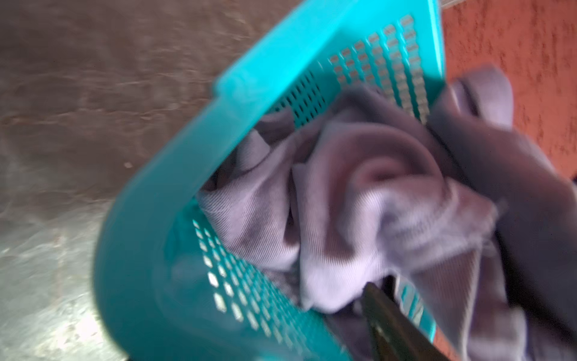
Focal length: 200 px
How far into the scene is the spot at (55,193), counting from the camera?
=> 10.9 centimetres
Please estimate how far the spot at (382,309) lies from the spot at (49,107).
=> 18.2 centimetres
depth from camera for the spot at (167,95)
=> 13.8 centimetres
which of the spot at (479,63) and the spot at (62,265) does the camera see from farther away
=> the spot at (479,63)
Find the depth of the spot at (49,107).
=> 10.5 centimetres
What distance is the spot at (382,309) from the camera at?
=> 7.9 centimetres
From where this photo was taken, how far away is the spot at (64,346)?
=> 11.7 centimetres
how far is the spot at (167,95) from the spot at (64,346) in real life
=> 15.2 centimetres
